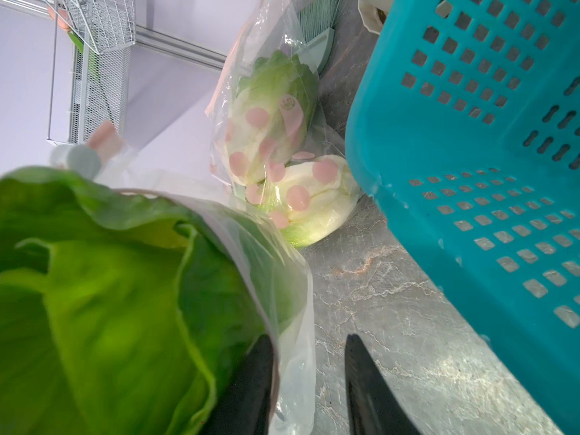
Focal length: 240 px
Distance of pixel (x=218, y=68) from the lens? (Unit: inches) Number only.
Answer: 27.9
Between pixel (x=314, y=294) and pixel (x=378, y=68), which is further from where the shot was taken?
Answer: pixel (x=314, y=294)
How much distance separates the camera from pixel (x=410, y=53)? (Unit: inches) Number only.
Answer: 4.9
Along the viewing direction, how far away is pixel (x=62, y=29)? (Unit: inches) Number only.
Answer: 21.9
